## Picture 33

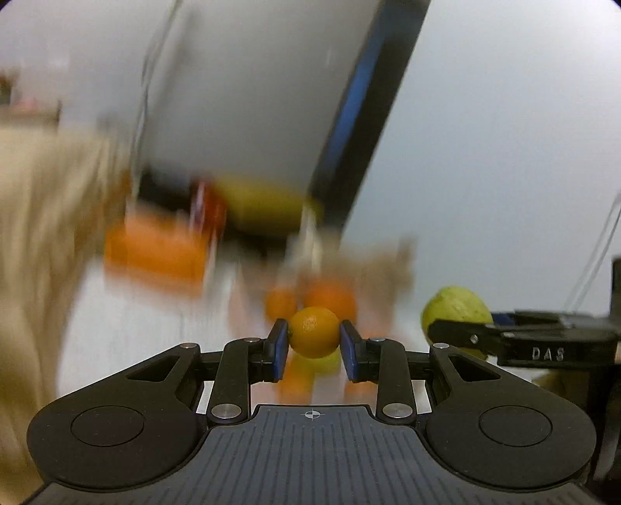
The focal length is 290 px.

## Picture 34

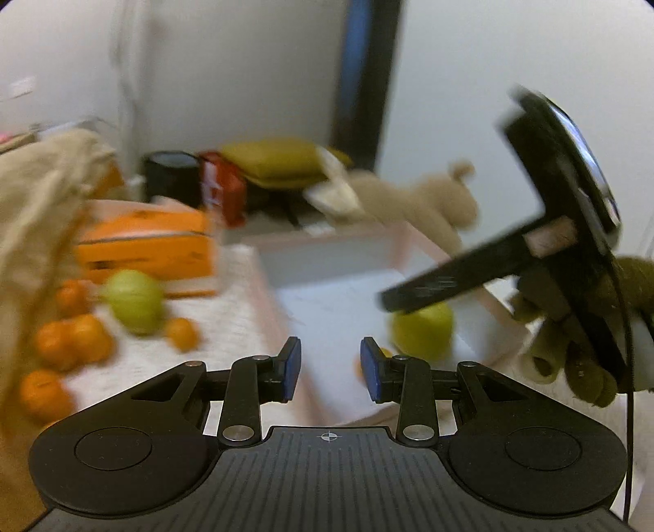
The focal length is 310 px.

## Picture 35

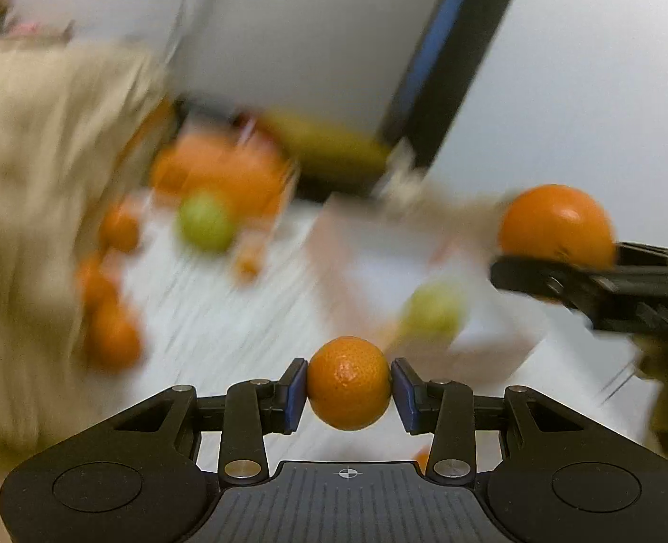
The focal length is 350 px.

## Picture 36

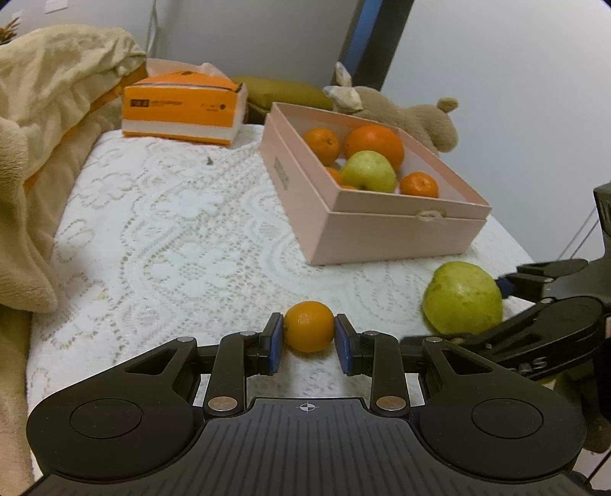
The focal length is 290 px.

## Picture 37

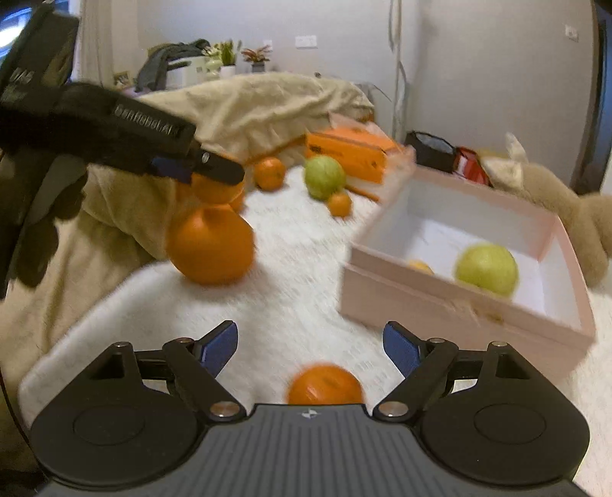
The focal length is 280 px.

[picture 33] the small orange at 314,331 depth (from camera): 5.4 inches
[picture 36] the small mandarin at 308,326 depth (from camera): 5.4 inches
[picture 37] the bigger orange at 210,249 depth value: 9.0 inches
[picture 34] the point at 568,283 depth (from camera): 4.5 inches
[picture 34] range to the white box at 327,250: 12.8 inches
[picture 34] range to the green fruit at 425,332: 9.0 inches
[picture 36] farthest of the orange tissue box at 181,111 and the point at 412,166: the point at 412,166
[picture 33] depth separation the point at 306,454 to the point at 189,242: 12.7 inches
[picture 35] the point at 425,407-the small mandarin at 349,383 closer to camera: the point at 425,407
